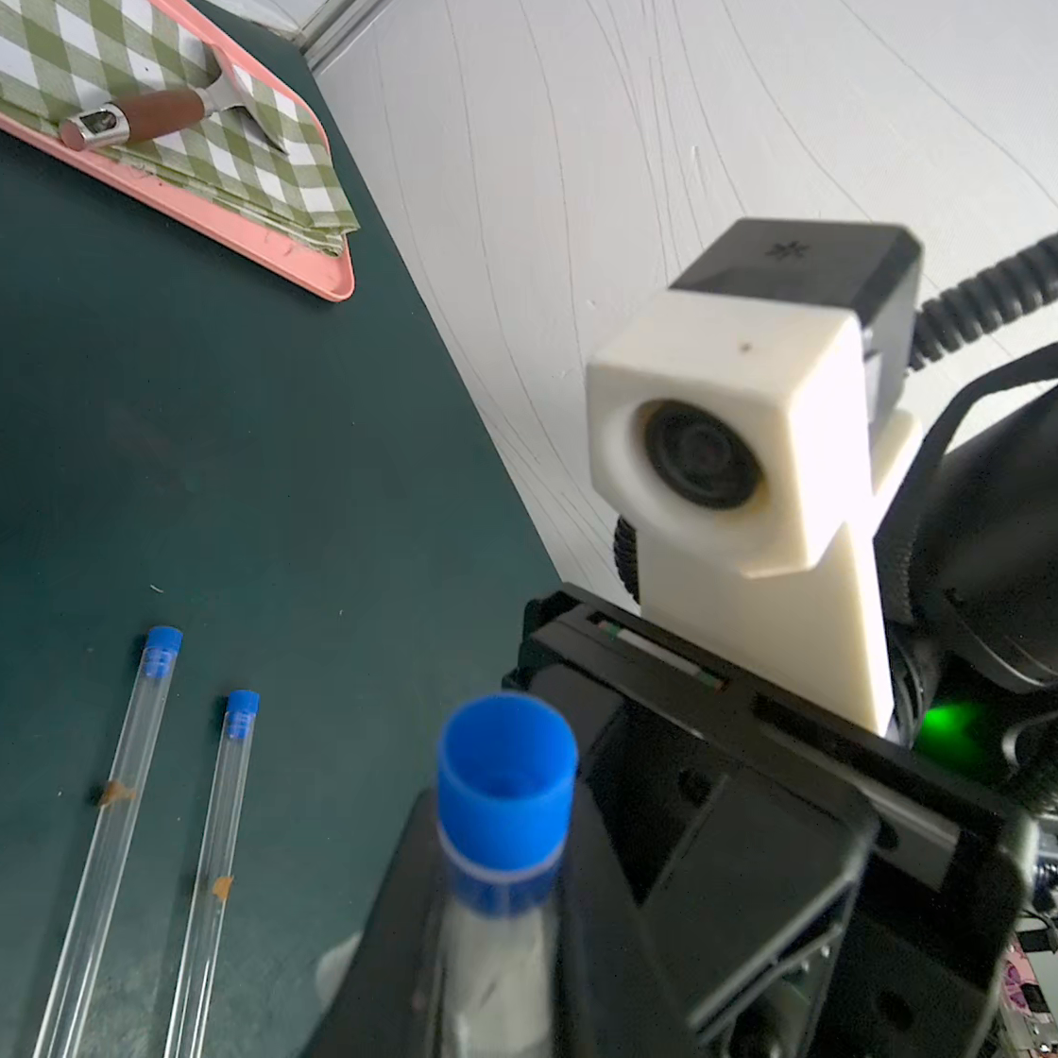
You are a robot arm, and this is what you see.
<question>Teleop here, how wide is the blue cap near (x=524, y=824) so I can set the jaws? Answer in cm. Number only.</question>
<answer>1.4</answer>
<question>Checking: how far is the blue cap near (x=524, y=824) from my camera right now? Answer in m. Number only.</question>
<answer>0.065</answer>
